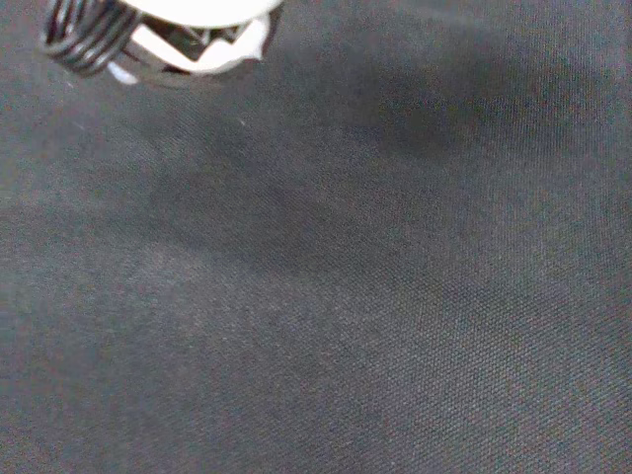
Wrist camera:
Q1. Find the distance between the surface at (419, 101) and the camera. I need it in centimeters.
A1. approx. 16.7 cm

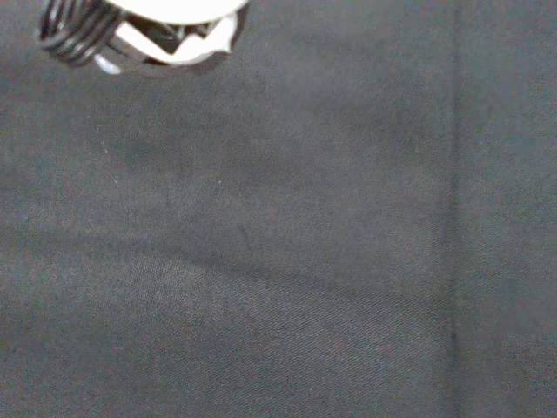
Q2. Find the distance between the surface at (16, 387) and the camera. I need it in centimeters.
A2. approx. 19.4 cm

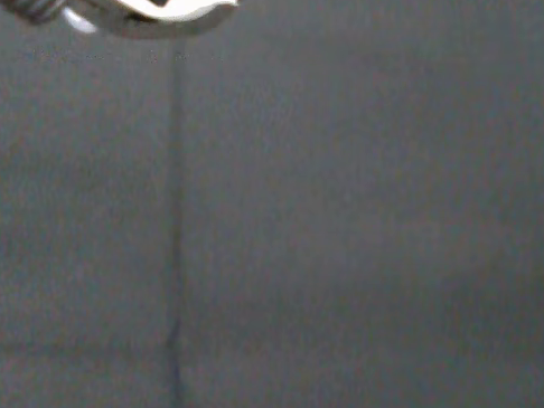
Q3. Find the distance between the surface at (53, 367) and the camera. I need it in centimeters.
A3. approx. 29.5 cm

